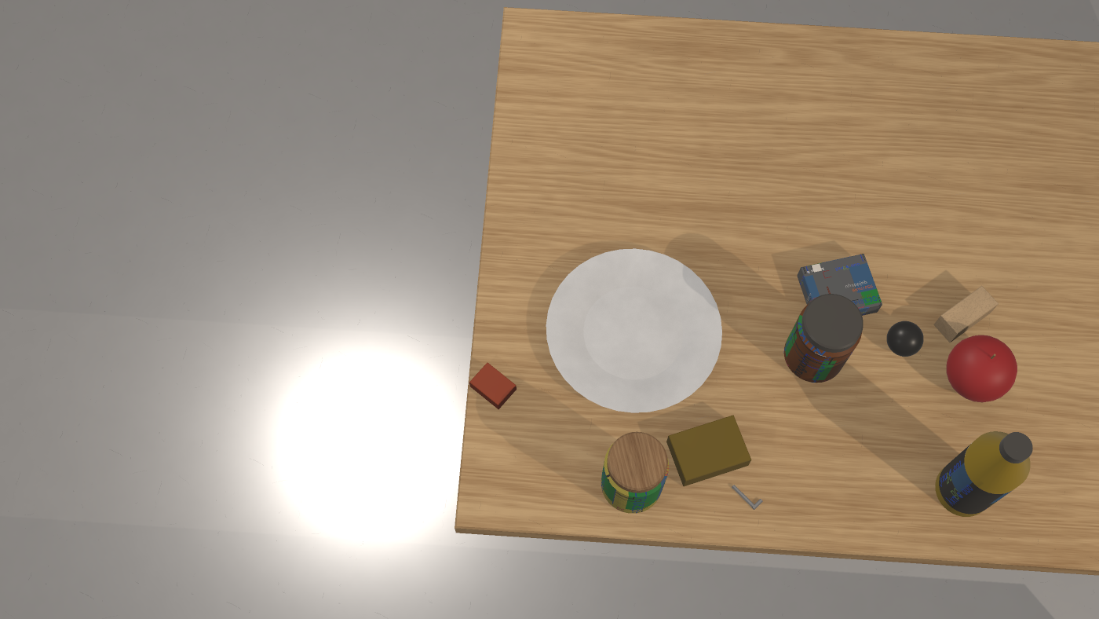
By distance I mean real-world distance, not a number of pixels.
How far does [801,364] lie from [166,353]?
132.6 cm

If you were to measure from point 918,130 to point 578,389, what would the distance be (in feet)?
1.889

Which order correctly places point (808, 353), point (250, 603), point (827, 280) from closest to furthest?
1. point (808, 353)
2. point (827, 280)
3. point (250, 603)

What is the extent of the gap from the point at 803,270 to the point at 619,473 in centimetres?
36.8

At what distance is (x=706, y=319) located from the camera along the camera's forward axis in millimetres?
1516

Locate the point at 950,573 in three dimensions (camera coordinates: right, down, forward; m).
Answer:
(0.698, 0.460, 2.182)

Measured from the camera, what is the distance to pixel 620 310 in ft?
5.018

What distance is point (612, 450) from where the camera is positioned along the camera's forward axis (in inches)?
53.54

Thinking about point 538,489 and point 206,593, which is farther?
point 206,593

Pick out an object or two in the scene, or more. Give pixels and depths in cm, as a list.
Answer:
- hex key (746, 499): 144.2 cm
- jar (634, 472): 135.1 cm

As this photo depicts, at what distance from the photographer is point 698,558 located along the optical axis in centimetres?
218.9

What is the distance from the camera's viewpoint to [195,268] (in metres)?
2.392

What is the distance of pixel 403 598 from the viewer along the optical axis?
7.084 feet

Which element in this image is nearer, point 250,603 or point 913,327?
point 913,327

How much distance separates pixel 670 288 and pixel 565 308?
0.434 ft

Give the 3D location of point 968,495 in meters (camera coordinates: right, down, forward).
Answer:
(0.459, 0.204, 1.374)

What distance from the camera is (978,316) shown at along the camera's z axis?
1500 mm

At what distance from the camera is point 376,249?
2410 mm
